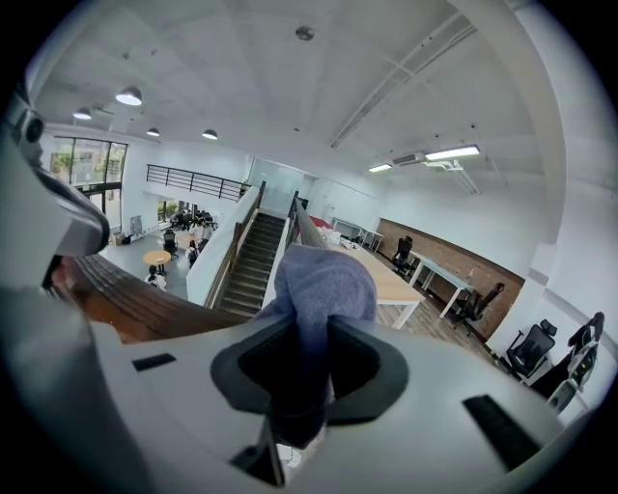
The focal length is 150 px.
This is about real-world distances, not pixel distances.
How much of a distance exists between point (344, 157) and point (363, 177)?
3.750 ft

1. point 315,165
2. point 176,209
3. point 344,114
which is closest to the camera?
point 344,114

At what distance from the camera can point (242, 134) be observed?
461.1 centimetres

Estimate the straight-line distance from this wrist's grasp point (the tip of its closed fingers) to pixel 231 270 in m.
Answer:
4.705

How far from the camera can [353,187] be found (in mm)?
5778

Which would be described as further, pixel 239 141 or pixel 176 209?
pixel 176 209

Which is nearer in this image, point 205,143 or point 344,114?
point 344,114

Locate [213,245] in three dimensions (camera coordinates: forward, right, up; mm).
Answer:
(2837, -2098, -45)

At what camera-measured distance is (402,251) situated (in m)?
3.304

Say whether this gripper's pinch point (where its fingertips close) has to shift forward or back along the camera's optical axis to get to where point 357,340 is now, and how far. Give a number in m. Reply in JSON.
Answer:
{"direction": "back", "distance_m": 0.023}

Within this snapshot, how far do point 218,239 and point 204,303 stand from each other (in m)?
1.487

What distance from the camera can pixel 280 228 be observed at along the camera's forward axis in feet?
18.545

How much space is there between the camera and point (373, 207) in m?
6.110

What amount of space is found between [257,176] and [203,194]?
2776mm

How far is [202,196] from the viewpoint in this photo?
535.1 cm

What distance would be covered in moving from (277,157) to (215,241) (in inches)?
164.44

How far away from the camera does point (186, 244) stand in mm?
5545

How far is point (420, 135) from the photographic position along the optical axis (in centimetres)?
235.0

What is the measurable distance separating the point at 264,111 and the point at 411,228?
646.3 cm

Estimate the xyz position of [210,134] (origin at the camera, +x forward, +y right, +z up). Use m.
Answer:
(3.446, -3.194, 3.478)

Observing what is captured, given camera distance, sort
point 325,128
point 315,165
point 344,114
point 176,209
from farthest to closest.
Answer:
point 176,209 → point 315,165 → point 325,128 → point 344,114

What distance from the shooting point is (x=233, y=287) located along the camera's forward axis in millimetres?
3826

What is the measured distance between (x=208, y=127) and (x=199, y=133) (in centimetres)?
50.4

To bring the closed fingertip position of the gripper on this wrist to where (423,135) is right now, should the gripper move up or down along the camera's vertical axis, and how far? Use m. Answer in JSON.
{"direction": "up", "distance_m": 2.449}

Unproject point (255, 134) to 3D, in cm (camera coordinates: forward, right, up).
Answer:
(466.8, -212.1, 421.8)

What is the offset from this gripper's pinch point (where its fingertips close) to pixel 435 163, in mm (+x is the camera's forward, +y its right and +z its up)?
(2159, 2650, 1739)

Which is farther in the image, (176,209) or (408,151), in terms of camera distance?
(176,209)
